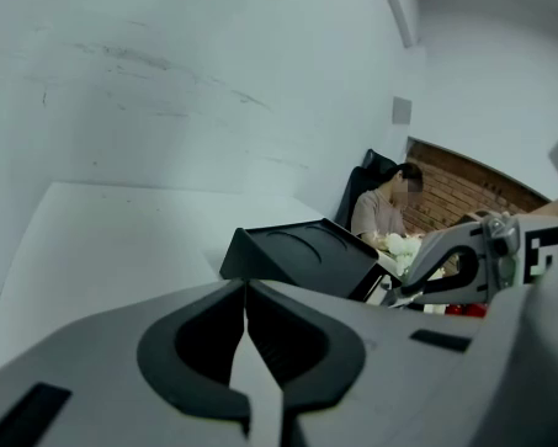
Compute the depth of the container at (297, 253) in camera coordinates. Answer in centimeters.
The camera is 26.0 cm from the container at (297, 253).
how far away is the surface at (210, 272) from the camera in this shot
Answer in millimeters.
It's 258 mm away.
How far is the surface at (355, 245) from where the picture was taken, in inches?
It's 14.4 in away.
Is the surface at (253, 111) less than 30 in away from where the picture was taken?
yes
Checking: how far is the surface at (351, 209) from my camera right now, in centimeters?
The surface at (351, 209) sits about 123.2 cm away.
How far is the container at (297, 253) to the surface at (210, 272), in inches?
~5.0 in
